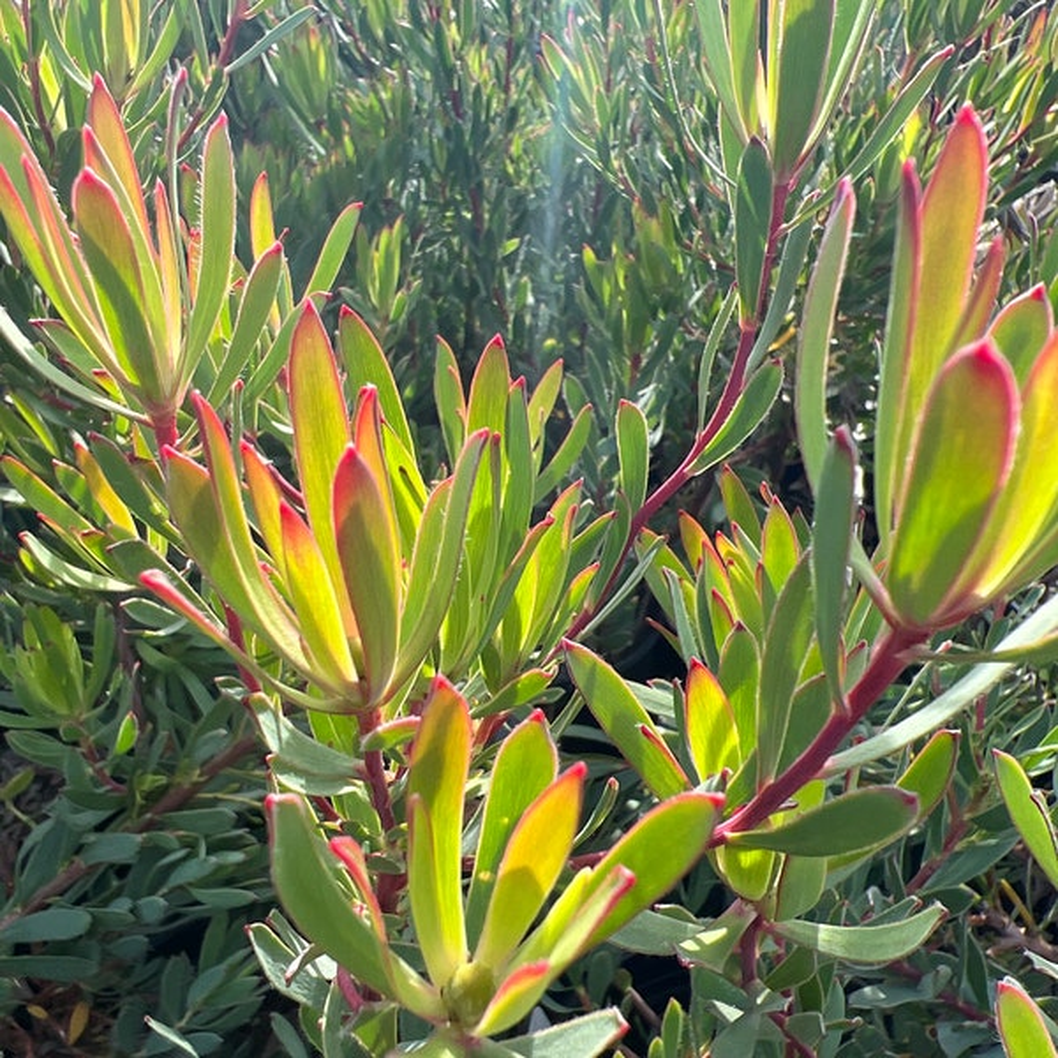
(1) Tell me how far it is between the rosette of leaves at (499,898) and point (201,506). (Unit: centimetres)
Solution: 8.3
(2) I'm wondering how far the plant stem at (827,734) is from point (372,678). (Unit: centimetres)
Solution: 8.4
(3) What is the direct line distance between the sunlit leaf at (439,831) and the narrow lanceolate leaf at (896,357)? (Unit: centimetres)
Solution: 10.9
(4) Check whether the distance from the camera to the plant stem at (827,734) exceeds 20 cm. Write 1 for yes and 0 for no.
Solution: 1
